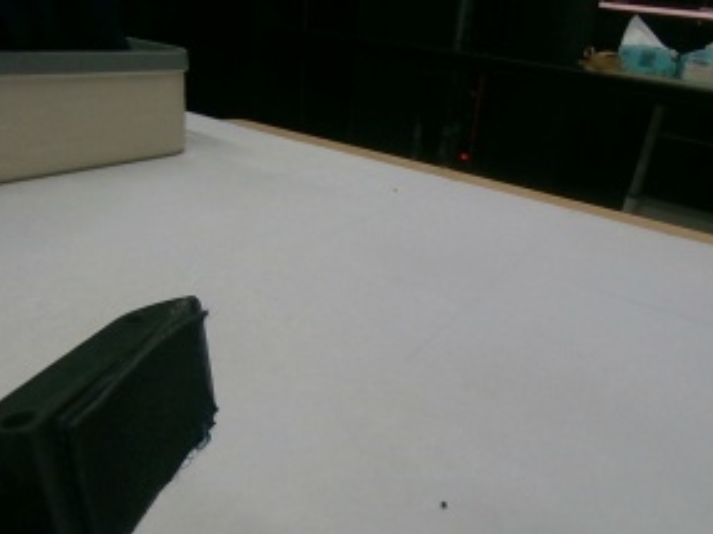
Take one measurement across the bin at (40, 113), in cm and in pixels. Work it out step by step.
Physical size ≈ 8.8 cm
Edge pixels: (45, 50), (45, 175)
Size in pixels = 175 - 50 = 125 px
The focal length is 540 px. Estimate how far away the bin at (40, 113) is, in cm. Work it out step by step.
Distance from the camera = focal length * physical size / size in pixels = 540 * 8.8 / 125 = 38.0 cm
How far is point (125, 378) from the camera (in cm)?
6.3
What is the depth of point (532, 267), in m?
0.35
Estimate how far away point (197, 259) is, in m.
0.31
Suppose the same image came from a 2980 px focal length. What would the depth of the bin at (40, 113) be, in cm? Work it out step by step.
Distance from the camera = focal length * physical size / size in pixels = 2980 * 8.8 / 125 = 209.8 cm
